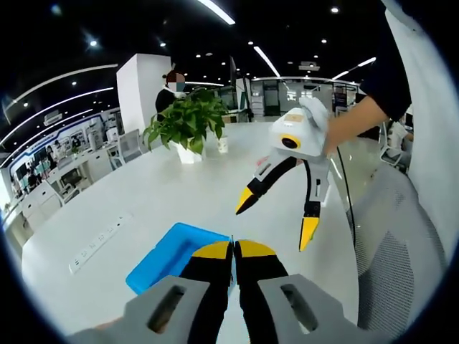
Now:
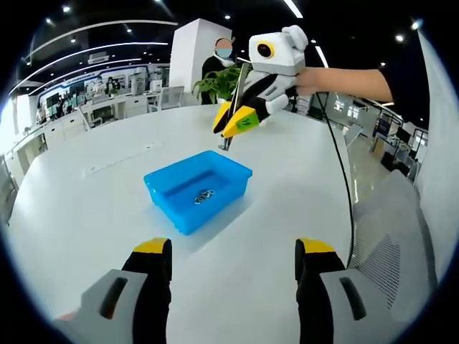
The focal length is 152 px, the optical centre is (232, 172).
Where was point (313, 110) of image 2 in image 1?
[269, 109]
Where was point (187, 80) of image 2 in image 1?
[140, 121]
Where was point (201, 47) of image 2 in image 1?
[145, 83]
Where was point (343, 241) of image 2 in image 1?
[347, 261]
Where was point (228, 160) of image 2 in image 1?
[201, 229]
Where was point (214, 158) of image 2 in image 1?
[185, 229]
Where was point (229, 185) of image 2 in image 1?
hidden
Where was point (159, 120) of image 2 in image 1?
[121, 180]
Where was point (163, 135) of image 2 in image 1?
[129, 203]
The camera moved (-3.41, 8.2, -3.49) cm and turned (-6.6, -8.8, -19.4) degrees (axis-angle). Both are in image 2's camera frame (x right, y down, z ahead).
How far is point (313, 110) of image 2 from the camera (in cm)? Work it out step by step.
Same point in image 1: (269, 109)
Lens distortion: too large to triangulate
Depth ≈ 477.1 cm
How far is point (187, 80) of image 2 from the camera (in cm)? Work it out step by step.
Same point in image 1: (140, 121)
Lens distortion: too large to triangulate
Depth ≈ 270.4 cm
